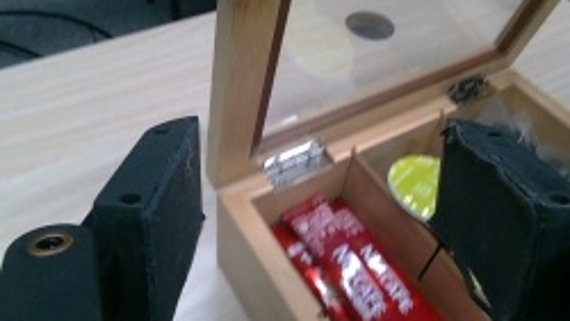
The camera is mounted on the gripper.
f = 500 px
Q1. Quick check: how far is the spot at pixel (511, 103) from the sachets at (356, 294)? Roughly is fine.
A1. 186 mm

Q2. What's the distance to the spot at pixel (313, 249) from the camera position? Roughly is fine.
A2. 262 mm

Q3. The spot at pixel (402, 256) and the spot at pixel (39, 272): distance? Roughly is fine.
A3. 231 mm

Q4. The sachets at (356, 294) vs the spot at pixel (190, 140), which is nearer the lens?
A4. the spot at pixel (190, 140)

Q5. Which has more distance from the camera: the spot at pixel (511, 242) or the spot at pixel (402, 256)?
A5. the spot at pixel (402, 256)

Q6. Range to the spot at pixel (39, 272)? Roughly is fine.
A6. 62 mm

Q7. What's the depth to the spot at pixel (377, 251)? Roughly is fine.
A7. 270 mm

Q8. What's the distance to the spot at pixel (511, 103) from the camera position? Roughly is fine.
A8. 338 mm

